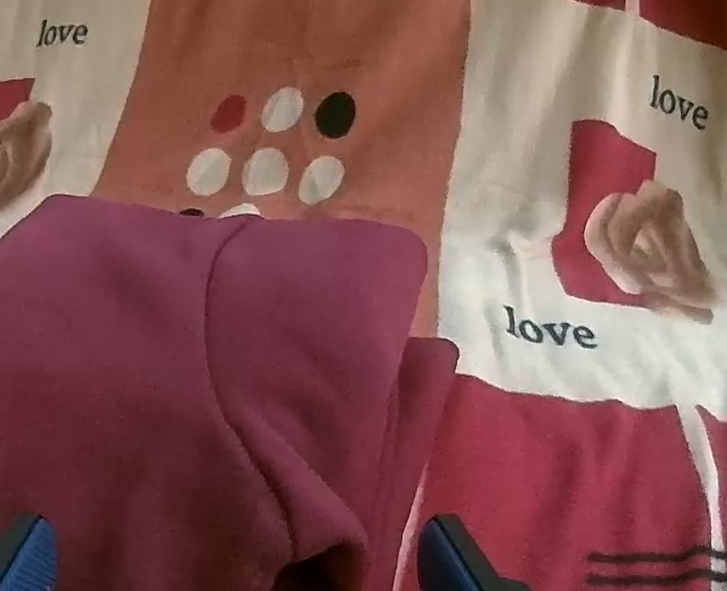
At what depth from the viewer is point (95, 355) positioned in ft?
0.521

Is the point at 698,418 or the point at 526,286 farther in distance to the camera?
the point at 526,286

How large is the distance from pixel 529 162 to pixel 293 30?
19.0 cm

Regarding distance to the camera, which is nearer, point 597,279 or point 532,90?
point 597,279

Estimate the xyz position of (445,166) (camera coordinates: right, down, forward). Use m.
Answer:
(0.058, -0.088, 0.390)

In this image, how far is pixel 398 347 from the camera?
17.1 centimetres

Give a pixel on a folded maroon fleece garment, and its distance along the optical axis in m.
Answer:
(148, 458), 0.130 m

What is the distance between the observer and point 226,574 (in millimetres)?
103

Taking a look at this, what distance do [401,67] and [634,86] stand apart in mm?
176

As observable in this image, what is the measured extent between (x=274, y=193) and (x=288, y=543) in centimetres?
30.5

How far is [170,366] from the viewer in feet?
0.511

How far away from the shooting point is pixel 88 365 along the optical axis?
15.5 cm

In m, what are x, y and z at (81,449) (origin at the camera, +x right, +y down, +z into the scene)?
(-0.072, 0.039, 0.133)

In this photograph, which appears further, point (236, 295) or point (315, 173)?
point (315, 173)

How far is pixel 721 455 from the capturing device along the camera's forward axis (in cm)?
22.0

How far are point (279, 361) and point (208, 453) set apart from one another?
0.118 ft

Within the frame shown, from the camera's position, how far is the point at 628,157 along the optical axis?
38.8 centimetres

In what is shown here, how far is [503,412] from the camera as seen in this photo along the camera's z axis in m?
0.241
